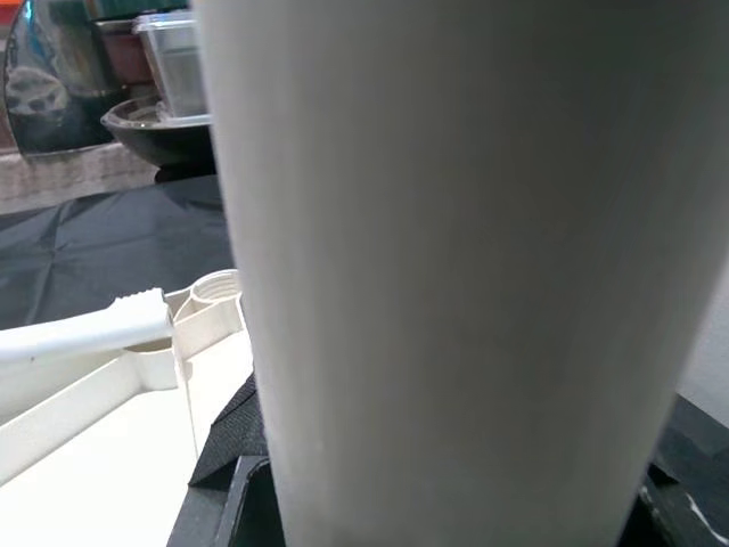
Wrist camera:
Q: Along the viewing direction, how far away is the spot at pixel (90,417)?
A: 28.1 centimetres
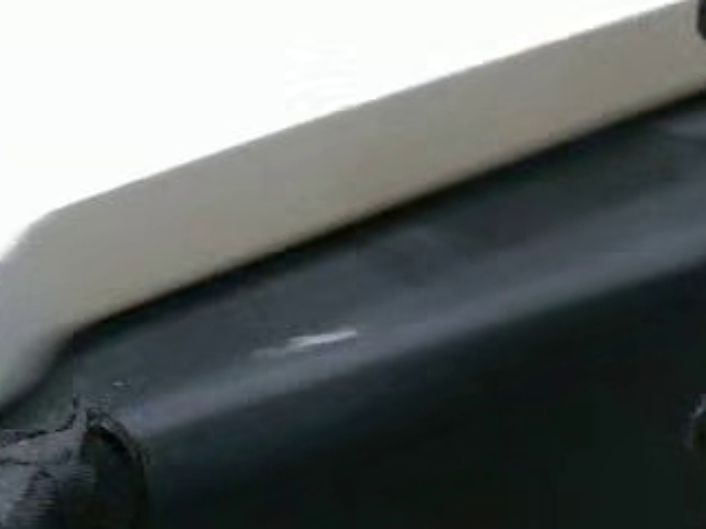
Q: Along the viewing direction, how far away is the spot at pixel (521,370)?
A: 18.0 centimetres
